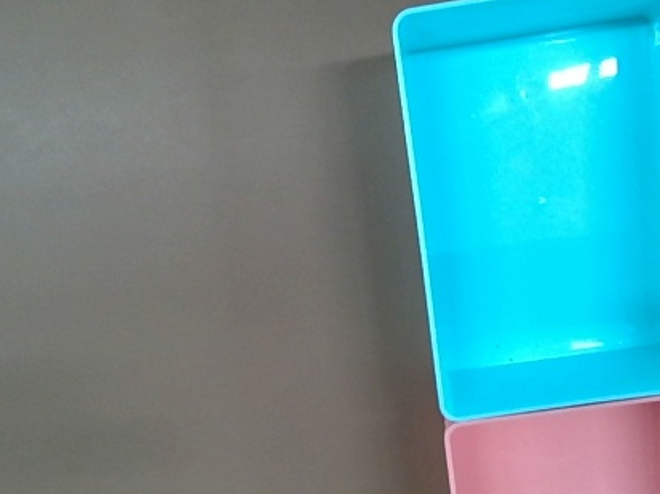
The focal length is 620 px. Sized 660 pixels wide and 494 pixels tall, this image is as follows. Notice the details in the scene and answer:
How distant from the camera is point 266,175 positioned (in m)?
0.56

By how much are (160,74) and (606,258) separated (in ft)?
1.42

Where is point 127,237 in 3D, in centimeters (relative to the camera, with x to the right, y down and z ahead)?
(-18.6, -0.8, 57.7)

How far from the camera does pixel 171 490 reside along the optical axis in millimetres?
594

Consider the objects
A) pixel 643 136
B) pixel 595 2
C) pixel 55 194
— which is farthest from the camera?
pixel 55 194

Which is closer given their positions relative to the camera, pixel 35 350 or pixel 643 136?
pixel 643 136

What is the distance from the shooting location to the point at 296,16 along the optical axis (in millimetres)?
547

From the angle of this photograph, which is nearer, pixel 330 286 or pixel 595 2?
pixel 595 2

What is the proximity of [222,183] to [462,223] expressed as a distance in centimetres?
21.9

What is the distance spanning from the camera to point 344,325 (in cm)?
57.0

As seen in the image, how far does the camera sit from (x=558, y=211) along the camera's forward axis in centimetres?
55.5

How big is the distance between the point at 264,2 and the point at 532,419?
0.44 meters

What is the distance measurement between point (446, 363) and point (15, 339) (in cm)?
41.2

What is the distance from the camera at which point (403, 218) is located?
1.833 feet

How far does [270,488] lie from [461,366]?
21.9 centimetres

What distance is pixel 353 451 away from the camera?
1.897ft

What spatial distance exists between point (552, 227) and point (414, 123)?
0.510ft

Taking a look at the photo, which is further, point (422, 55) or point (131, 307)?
point (131, 307)

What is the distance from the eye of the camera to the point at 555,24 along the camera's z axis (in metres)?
0.52

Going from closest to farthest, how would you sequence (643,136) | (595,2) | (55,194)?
(595,2)
(643,136)
(55,194)

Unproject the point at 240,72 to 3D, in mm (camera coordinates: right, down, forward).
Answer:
(-77, -151, 555)

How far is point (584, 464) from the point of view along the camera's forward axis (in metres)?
0.55

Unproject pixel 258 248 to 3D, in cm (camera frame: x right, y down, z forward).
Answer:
(-6.5, 0.2, 57.0)
